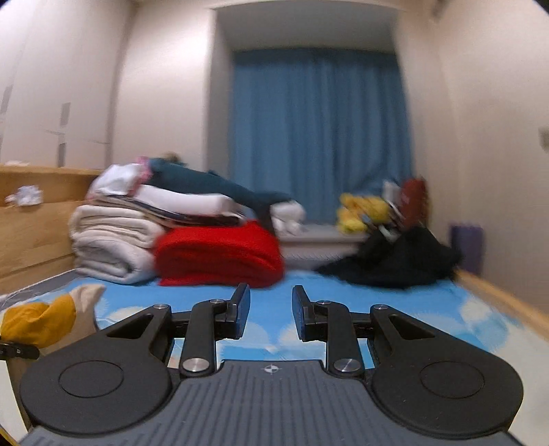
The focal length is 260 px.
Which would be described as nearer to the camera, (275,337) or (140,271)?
(275,337)

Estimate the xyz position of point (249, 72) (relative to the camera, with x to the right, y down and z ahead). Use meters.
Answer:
(-0.223, -1.476, 2.075)

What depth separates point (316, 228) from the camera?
182.4 centimetres

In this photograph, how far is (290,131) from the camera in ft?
7.02

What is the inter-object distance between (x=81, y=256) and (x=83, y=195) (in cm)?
41.7

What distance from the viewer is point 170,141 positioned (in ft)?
5.17

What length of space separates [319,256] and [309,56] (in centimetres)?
184.1

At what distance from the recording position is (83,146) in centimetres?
134.4

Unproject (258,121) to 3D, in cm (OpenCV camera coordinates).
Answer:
(-13.1, -97.1, 215.5)

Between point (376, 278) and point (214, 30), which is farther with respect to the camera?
point (214, 30)

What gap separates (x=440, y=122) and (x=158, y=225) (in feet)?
5.87

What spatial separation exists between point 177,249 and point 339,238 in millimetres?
937

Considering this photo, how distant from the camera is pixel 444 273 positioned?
3.005ft

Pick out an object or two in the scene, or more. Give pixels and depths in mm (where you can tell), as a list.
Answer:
- lifted sleeve [37,323]
- blue curtain [318,130]: 2106 mm
- red blanket [219,254]: 1044 mm

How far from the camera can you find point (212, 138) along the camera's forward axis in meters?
1.69

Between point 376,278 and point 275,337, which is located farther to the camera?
point 376,278

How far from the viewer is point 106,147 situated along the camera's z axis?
158.7cm

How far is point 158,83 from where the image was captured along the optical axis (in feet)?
5.02
